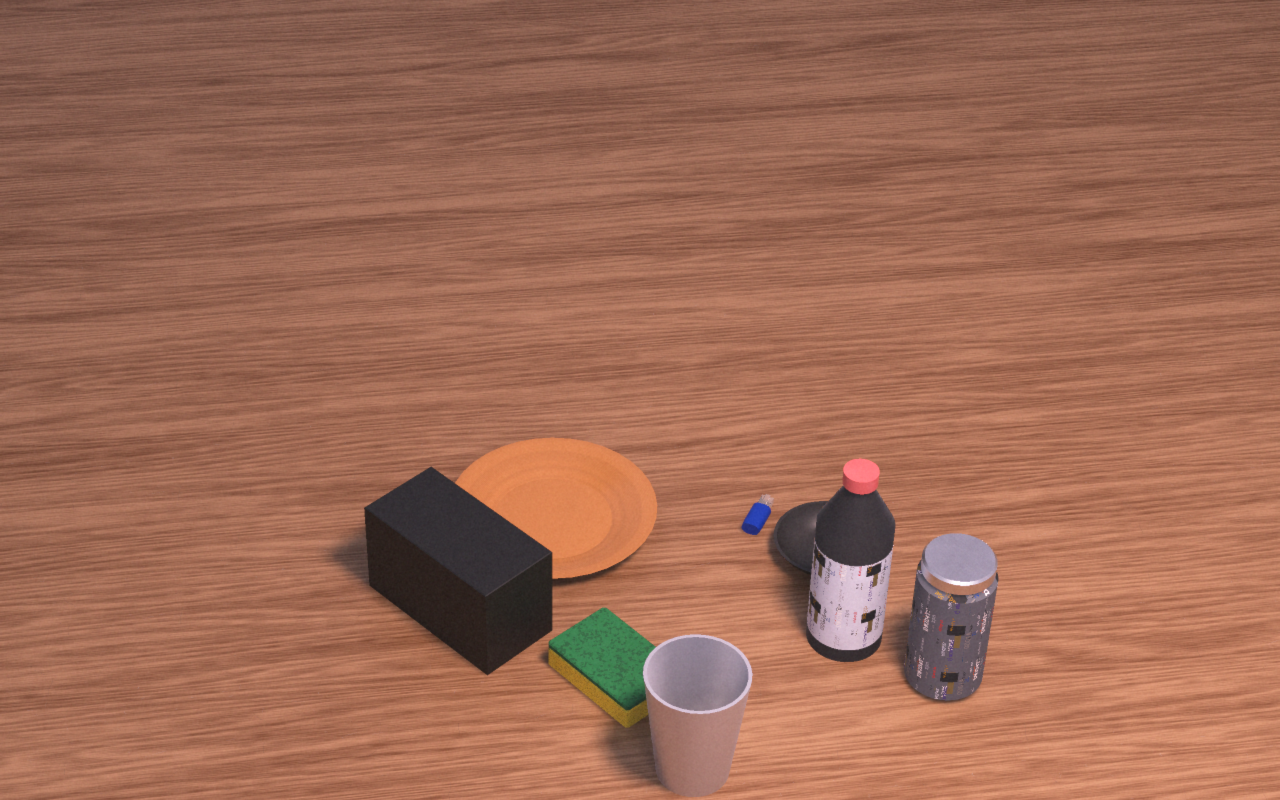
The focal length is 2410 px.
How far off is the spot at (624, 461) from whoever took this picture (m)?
2.27
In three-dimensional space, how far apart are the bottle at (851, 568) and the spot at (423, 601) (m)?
0.37
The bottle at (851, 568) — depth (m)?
2.03
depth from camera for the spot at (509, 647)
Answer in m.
2.08
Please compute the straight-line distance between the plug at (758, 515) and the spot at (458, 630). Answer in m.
0.32
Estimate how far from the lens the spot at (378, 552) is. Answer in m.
2.12
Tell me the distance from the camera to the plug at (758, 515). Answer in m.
2.22
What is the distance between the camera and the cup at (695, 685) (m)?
1.99
